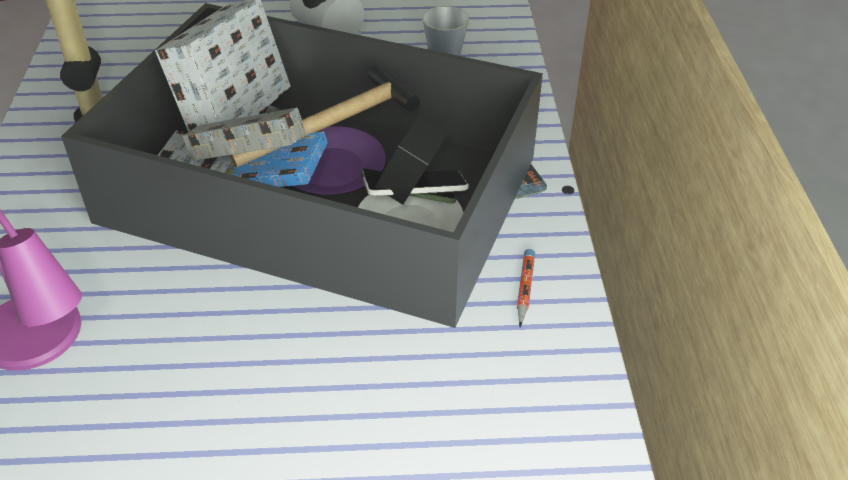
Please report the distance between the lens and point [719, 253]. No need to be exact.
139 cm
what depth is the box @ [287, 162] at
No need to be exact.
131 cm
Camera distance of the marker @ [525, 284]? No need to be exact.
130 cm
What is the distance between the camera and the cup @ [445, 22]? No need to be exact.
176 cm
